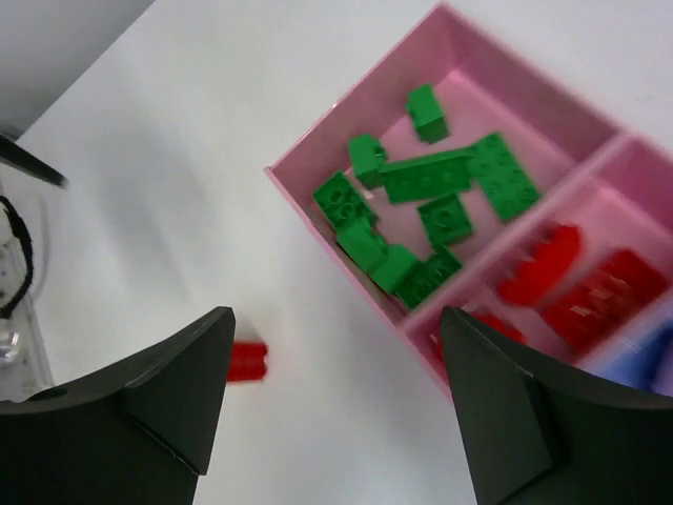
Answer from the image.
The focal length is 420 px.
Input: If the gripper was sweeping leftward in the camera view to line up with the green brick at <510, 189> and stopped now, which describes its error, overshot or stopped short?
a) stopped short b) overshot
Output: b)
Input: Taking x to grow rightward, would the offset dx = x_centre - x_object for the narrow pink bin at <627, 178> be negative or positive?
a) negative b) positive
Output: a)
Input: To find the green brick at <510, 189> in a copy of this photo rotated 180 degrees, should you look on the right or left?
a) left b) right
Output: a)
